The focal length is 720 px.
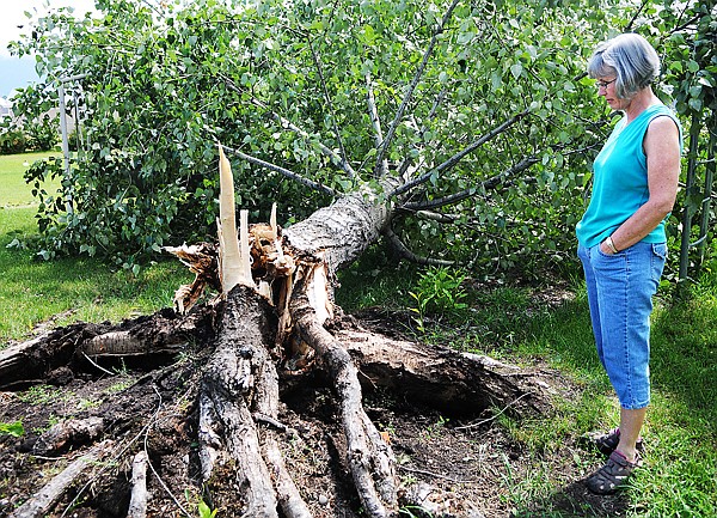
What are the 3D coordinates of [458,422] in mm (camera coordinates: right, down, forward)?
(449, 737, 3242)

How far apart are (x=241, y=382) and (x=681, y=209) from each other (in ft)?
10.4

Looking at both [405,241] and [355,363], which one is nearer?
[355,363]

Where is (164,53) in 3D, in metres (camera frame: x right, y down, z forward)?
(-1.44, -1.52, 5.34)

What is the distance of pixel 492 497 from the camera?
8.75 ft

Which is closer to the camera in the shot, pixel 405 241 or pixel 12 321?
pixel 12 321

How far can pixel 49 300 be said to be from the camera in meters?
5.24

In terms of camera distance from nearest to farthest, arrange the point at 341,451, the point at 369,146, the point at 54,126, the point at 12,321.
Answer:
the point at 341,451, the point at 12,321, the point at 369,146, the point at 54,126

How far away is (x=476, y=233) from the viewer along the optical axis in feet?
17.6

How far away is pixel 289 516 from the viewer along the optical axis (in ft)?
7.25

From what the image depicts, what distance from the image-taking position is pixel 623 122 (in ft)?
9.38

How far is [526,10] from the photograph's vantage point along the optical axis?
396cm

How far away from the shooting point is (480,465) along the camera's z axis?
2.87 m

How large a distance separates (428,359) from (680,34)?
2.07m

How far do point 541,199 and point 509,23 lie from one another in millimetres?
1677

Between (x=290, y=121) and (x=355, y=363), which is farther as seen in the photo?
(x=290, y=121)

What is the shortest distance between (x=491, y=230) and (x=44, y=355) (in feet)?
9.98

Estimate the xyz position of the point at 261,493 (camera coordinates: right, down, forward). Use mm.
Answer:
(-299, 719, 2211)

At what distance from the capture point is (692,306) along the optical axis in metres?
4.53

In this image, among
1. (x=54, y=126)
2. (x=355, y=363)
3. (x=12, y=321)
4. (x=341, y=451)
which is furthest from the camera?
(x=54, y=126)

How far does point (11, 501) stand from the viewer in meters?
2.36

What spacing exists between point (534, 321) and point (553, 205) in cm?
82

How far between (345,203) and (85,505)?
2746 mm
